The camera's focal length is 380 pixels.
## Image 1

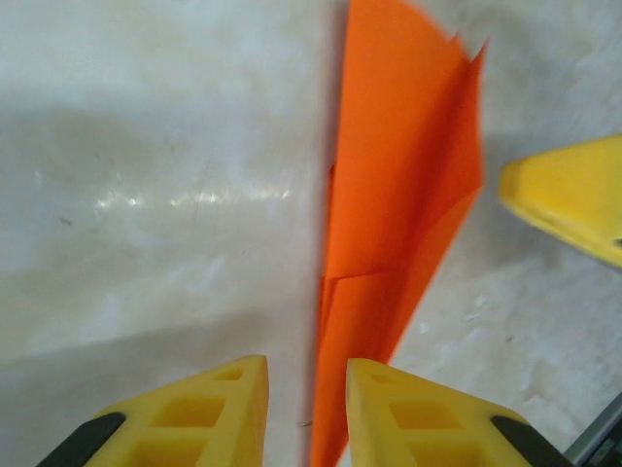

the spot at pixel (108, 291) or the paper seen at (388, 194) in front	spot at pixel (108, 291)
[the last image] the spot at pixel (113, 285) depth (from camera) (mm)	98
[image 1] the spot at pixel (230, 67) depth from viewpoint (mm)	112
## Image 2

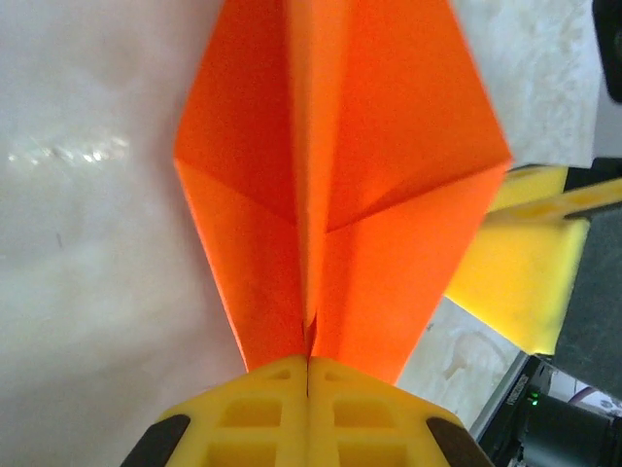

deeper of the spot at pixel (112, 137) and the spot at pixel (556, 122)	spot at pixel (556, 122)
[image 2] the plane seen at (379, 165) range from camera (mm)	89
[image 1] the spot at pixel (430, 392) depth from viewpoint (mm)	73
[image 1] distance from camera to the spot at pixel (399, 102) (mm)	147
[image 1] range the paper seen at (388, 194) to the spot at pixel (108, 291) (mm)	103
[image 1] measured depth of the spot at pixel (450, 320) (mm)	186
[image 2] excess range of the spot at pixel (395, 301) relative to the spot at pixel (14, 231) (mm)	28
